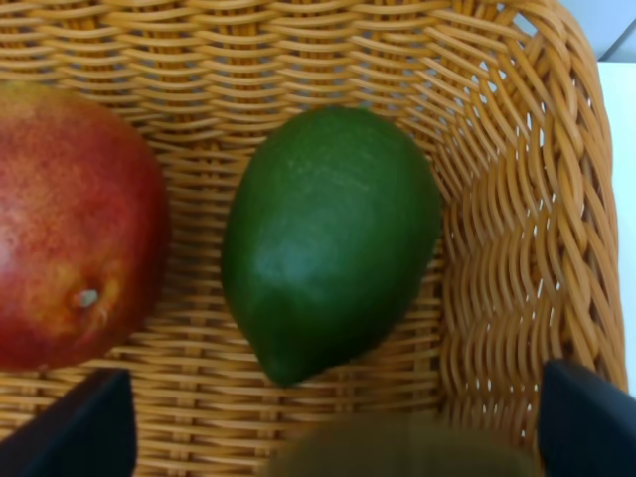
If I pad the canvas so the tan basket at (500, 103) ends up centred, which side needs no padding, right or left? left
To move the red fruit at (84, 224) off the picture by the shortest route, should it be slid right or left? left
